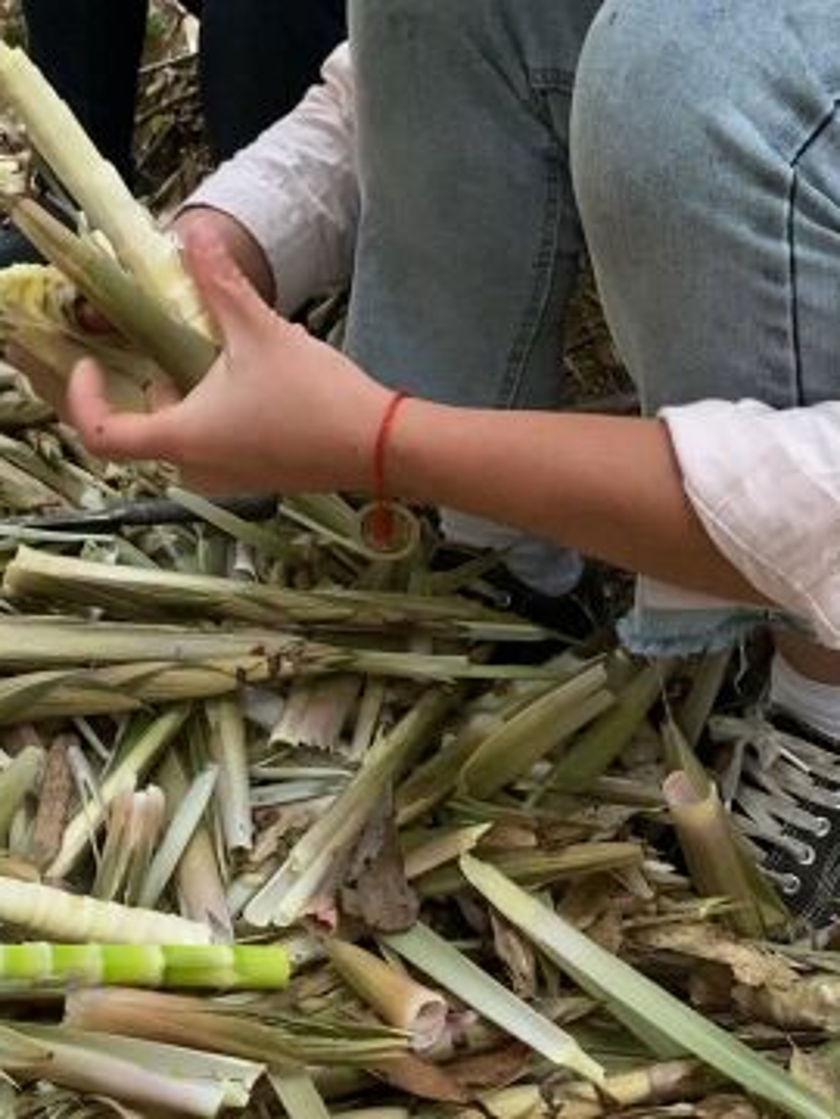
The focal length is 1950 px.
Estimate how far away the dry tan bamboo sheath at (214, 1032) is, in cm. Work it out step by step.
Edge pixels: (65, 1003), (403, 1056)
Physical size ≈ 20.2 cm
Size in the image = √((403 - 65)² + (1056 - 1003)²) = 342 px
Depth = focal length · physical size / size in the image = 1950 · 20.2 / 342 = 115.2 cm
